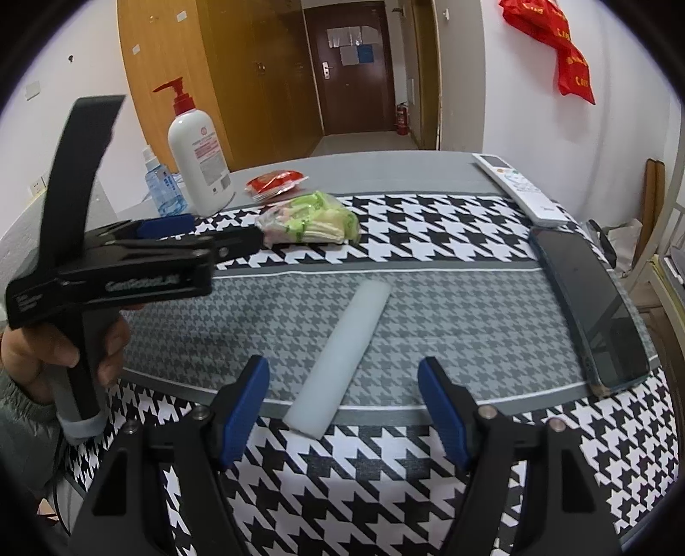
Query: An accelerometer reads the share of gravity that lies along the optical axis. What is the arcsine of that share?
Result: about 44 degrees
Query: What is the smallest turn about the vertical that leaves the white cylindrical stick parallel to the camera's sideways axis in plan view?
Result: about 65 degrees
